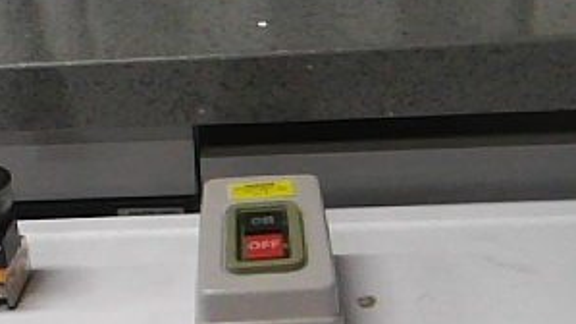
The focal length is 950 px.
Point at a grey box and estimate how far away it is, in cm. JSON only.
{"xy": [270, 276], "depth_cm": 38.2}
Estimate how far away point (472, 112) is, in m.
0.489
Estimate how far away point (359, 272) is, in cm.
47.0
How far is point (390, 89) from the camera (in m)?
0.487
